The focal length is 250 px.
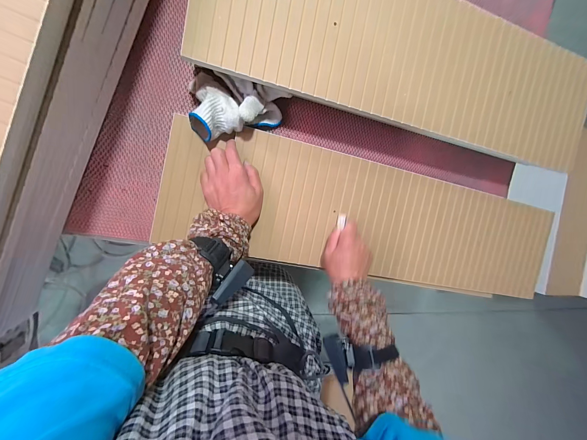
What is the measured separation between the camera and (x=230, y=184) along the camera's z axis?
386 mm

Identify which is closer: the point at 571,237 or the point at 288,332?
the point at 288,332

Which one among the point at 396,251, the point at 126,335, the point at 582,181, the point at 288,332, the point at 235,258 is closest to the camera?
the point at 126,335

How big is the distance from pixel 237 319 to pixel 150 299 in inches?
6.19

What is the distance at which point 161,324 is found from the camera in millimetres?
249

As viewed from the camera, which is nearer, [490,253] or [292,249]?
[292,249]

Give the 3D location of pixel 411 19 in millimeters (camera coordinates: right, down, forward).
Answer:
(190, -324, 399)

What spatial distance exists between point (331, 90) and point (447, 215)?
1.176ft

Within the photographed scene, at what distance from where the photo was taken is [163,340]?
0.817ft

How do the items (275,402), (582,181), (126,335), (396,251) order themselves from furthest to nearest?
(582,181), (396,251), (275,402), (126,335)

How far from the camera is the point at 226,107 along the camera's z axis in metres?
0.383

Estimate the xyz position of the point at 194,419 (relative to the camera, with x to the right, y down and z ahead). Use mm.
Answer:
(-83, 169, 209)

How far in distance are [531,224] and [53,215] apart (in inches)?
35.56

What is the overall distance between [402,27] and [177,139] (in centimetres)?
41.0

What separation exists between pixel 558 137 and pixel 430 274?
351mm

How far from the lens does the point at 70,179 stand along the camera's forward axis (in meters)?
0.365

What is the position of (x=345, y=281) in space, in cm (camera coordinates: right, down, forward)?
(8.4, 10.0, 40.1)

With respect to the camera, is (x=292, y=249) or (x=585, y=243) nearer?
(x=292, y=249)

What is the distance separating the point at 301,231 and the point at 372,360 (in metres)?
0.234

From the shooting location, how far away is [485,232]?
55.1cm

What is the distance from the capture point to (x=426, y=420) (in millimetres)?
328

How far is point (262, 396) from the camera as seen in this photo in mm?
258

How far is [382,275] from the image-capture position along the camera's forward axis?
50.6cm
